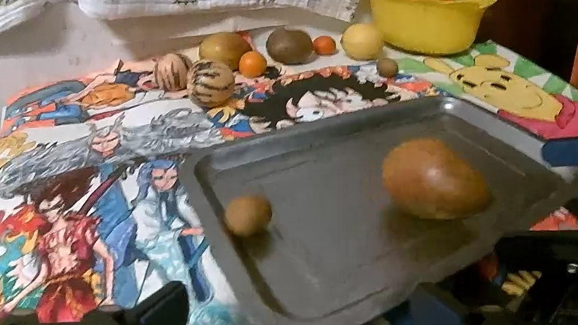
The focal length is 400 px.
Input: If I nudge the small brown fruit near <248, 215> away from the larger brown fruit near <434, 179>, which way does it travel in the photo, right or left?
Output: left
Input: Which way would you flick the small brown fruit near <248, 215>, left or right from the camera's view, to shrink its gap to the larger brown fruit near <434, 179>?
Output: right
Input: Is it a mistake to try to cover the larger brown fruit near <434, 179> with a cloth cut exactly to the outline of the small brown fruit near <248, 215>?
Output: yes
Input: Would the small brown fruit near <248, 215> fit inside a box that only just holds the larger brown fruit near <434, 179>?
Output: yes
